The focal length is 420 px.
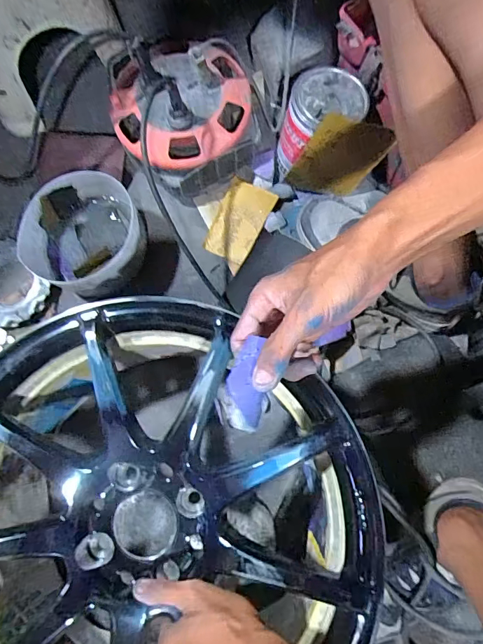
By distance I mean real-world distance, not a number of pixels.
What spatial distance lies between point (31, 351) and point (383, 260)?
0.340 meters

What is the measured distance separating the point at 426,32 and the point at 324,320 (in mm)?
271

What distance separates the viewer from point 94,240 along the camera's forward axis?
0.604 m

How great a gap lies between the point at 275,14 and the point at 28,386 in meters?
0.582

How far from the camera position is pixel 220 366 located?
398mm

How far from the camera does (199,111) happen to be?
22.61 inches

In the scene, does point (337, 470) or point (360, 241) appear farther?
point (337, 470)

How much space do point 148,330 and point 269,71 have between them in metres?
0.452

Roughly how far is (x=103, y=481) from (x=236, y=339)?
8.03 inches

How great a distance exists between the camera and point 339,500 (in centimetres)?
40.4

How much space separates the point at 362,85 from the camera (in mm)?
551

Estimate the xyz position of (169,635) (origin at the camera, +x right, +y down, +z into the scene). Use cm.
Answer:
(-5.9, 25.6, 34.1)

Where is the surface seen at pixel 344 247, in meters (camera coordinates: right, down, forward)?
(0.072, -0.053, 0.294)

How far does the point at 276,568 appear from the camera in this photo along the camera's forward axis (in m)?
0.363

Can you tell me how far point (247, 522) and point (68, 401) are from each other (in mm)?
281

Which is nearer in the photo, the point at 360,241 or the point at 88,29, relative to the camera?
the point at 360,241

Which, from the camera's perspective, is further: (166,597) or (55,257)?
(55,257)

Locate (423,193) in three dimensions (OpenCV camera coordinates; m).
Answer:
(0.125, -0.088, 0.287)

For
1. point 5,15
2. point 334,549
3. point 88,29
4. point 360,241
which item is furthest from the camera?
point 88,29

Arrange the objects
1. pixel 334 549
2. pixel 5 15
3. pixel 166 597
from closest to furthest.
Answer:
1. pixel 166 597
2. pixel 334 549
3. pixel 5 15

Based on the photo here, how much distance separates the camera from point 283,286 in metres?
0.314

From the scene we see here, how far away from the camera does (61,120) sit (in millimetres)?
659

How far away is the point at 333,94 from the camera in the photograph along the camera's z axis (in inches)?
21.82
